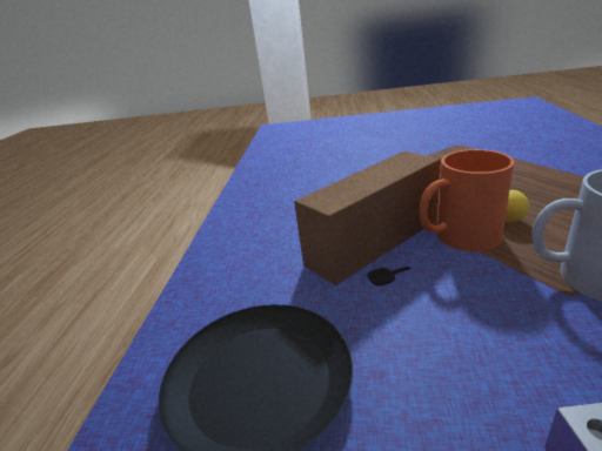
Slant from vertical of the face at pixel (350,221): 0°
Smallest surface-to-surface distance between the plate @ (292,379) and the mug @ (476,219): 17.7 centimetres
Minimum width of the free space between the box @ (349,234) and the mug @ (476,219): 1.3 centimetres
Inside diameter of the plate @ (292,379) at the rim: 16.2 centimetres
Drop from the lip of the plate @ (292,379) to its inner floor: 1.3 centimetres
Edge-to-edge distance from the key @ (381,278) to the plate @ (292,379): 8.8 centimetres
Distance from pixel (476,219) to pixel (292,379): 27.8 centimetres
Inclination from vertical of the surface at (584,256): 0°
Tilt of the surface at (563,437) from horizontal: 90°
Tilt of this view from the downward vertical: 61°
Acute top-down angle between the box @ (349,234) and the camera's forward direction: 55°
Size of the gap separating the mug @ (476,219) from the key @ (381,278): 5.2 centimetres
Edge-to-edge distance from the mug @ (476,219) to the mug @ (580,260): 5.3 centimetres
